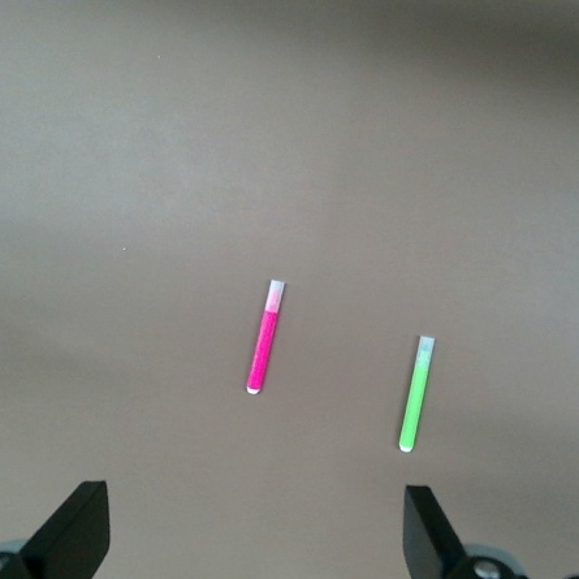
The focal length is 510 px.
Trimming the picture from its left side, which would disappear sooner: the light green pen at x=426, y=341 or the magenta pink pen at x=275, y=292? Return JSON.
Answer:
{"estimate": "the magenta pink pen"}
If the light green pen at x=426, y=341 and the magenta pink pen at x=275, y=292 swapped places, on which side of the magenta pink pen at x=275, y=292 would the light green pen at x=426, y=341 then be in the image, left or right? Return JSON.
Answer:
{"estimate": "left"}
